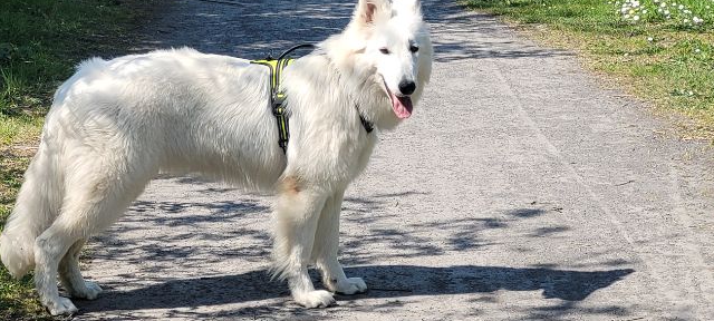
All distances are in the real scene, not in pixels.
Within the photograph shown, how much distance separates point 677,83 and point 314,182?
5.10 m

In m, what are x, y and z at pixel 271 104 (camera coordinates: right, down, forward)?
(-0.42, -0.28, 5.68)

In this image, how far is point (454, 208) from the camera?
7.11 meters

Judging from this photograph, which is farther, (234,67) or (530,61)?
(530,61)

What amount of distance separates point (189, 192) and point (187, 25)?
491 centimetres

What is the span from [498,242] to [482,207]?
0.60 m

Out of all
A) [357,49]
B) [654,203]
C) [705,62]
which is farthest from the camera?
[705,62]

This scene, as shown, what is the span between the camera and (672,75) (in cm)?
992

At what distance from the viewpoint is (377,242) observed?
6.63 metres

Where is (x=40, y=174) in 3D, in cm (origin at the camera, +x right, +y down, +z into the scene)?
(-150, 7, 546)

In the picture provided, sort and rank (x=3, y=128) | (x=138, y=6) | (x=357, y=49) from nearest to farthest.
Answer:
(x=357, y=49)
(x=3, y=128)
(x=138, y=6)

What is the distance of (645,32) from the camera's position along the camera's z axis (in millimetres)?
11474

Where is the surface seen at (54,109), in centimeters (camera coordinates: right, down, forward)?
(-143, -24, 545)

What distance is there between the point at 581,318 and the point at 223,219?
2.42m

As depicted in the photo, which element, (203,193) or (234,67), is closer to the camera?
(234,67)

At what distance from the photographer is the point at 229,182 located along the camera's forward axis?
5.89m

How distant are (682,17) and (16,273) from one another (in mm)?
8149

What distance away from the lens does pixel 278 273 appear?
590 cm

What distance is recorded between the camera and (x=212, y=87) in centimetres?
561

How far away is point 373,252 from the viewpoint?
6476mm

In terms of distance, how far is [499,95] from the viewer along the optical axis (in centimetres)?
966

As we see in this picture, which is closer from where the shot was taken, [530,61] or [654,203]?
[654,203]

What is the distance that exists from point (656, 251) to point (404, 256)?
54.5 inches
